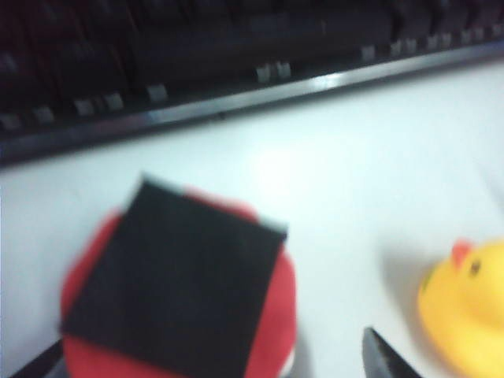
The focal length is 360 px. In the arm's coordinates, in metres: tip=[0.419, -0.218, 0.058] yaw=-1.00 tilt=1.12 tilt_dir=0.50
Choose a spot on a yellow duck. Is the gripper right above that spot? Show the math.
Yellow duck: pixel (465, 308)
Spot straight below the gripper: (217, 350)
Error right in the image ≈ 0.077 m
Error up in the image ≈ 0.014 m
Image right, in the arm's axes = (cos(yaw), sin(yaw)) = (cos(-1.00), sin(-1.00)) = (0.540, -0.841)
Image up, in the arm's axes = (-sin(yaw), cos(yaw)) = (0.841, 0.540)
Move = error right × image right + error up × image up = 0.077 × (0.540, -0.841) + 0.014 × (0.841, 0.540) = (0.053, -0.057) m
Goal = tip + move = (0.419, -0.218) + (0.053, -0.057) = (0.472, -0.275) m
Distance to move = √(0.053² + (-0.057)²) = 0.078 m
Lined up (within 0.02 m)? 0.078 ≥ 0.02, so no
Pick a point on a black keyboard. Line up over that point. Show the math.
Black keyboard: pixel (197, 71)
Spot straight below the gripper: (217, 350)
Error right in the image ≈ -0.018 m
Error up in the image ≈ 0.089 m
Image right, in the arm's axes = (cos(yaw), sin(yaw)) = (cos(-1.00), sin(-1.00)) = (0.540, -0.841)
Image up, in the arm's axes = (-sin(yaw), cos(yaw)) = (0.841, 0.540)
Move = error right × image right + error up × image up = -0.018 × (0.540, -0.841) + 0.089 × (0.841, 0.540) = (0.065, 0.063) m
Goal = tip + move = (0.419, -0.218) + (0.065, 0.063) = (0.484, -0.155) m
Distance to move = √(0.065² + 0.063²) = 0.091 m
Already lined up (within 0.02 m)? 0.091 ≥ 0.02, so no
